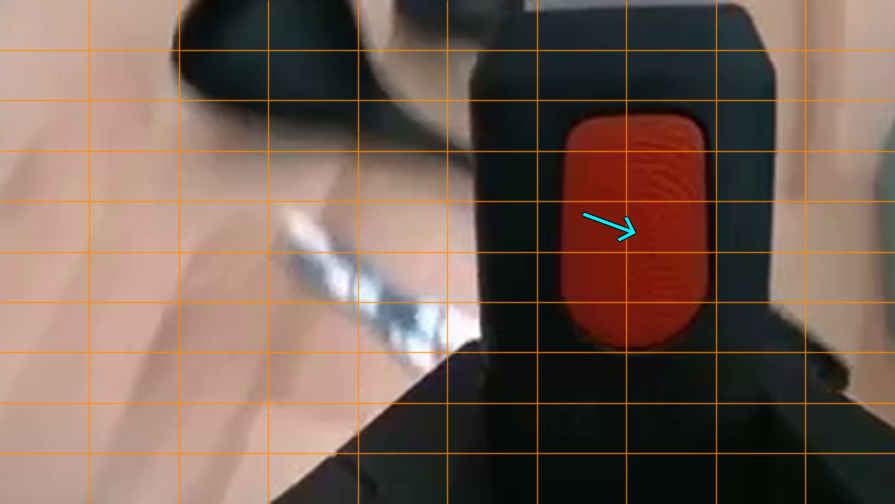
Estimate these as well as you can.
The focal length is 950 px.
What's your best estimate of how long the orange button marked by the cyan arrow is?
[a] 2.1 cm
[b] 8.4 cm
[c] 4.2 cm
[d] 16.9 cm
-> a
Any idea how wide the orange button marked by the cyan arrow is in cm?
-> 1.3 cm
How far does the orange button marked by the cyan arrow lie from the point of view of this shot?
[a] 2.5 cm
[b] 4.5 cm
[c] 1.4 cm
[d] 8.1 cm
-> d
